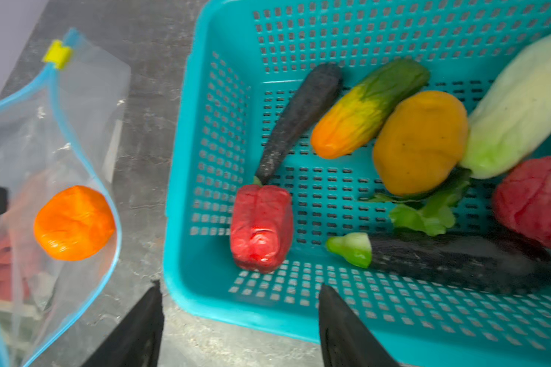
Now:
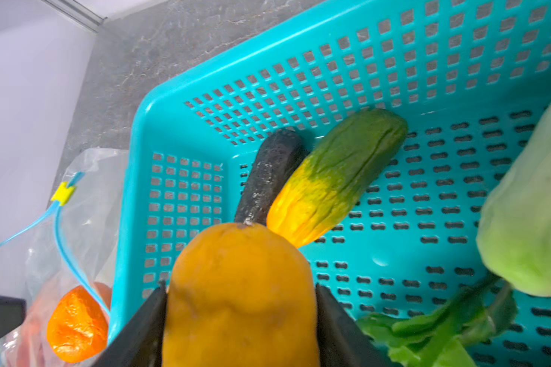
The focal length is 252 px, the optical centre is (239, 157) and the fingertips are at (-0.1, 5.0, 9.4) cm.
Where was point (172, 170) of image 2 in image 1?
[221, 76]
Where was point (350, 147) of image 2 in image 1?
[394, 81]
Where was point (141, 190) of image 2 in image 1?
[203, 84]
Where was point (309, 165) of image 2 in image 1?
[360, 90]
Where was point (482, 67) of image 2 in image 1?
[481, 41]
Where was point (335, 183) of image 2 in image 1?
[381, 104]
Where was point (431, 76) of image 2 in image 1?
[451, 40]
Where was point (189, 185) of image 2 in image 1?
[230, 95]
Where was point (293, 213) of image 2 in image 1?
[343, 126]
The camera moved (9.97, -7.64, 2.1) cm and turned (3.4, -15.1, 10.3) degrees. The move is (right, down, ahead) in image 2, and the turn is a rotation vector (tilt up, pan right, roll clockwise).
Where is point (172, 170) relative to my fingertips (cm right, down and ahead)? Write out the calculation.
In image 1: (221, 76)
Lens distortion: small
With the camera's turn undone = (221, 76) rotated by (-3.4, 15.1, -10.3) degrees = (275, 90)
Disparity in x = 275 - 172 = 103 px
Pixels from centre = 275 - 239 = 36 px
Depth = (focal length * move right - pixels from centre * move ahead) / disparity = (252 * 9.97 - 36 * 2.1) / 103 = (2512.44 - 75.6) / 103 = 2436.84 / 103 = 23.7 cm
Right of the camera = (x - centre x) * depth / focal length = (172 - 239) * 23.7 / 252 = -6.3 cm
Down from the camera = (y - centre y) * depth / focal length = (170 - 157) * 23.7 / 252 = 1.2 cm
Offset = (right, down, depth) - fingertips = (-6.3, 1.2, 23.7) - (-0.1, 5.0, 9.4) = (-6.2, -3.8, 14.3) cm
If I closed now, would that point be between the fingertips? no
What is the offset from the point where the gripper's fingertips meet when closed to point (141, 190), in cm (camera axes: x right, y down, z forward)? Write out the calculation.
In image 1: (203, 84)
Lens distortion: small
With the camera's turn undone = (203, 84) rotated by (-3.4, 15.1, -10.3) degrees = (259, 102)
Disparity in x = 259 - 141 = 118 px
Pixels from centre = 259 - 239 = 20 px
Depth = (focal length * move right - pixels from centre * move ahead) / disparity = (252 * 9.97 - 20 * 2.1) / 118 = (2512.44 - 42) / 118 = 2470.44 / 118 = 20.9 cm
Right of the camera: about -8.1 cm
Down from the camera: about 2.5 cm
Offset = (right, down, depth) - fingertips = (-8.1, 2.5, 20.9) - (-0.1, 5.0, 9.4) = (-8.0, -2.5, 11.5) cm
If I closed now, would that point be between the fingertips? no
